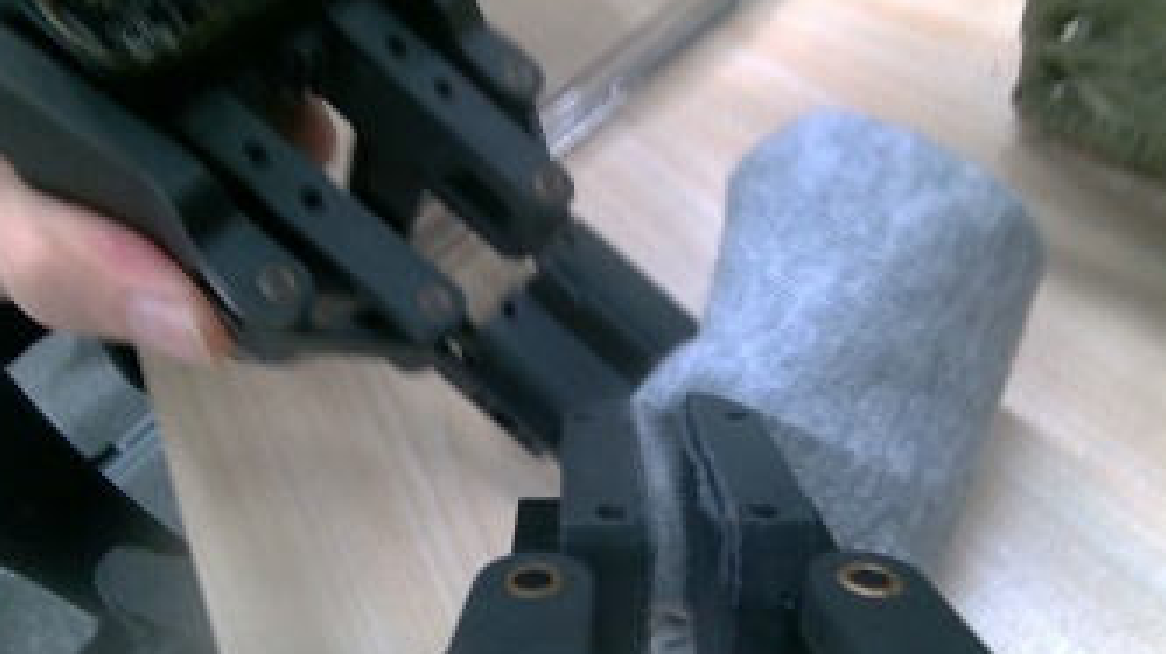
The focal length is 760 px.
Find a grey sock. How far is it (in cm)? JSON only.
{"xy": [880, 264], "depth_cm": 8.7}
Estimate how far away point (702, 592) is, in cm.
8.0
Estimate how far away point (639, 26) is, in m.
0.22
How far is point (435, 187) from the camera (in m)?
0.14
